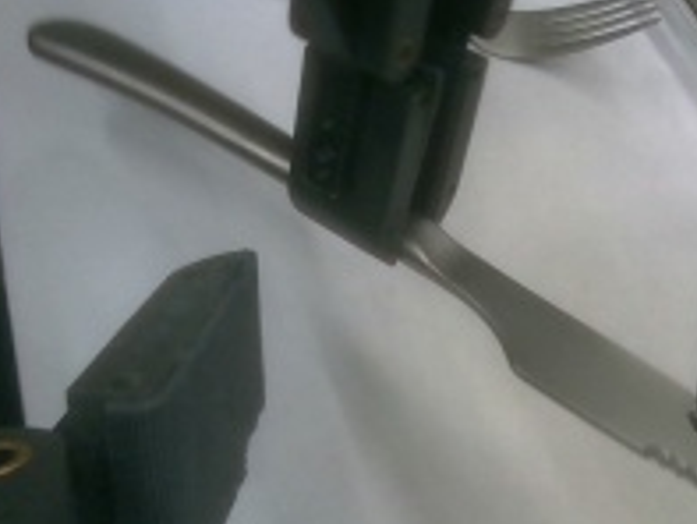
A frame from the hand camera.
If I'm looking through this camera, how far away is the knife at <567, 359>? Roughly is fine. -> The knife at <567, 359> sits about 19 cm away.
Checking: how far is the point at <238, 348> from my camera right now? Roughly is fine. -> 9 cm.
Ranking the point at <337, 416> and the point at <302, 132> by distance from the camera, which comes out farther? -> The point at <337, 416>, by depth.
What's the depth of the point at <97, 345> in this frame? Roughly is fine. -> It's about 18 cm away.
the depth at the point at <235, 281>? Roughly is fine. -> It's 9 cm away.
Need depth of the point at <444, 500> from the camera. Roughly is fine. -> It's roughly 17 cm from the lens.
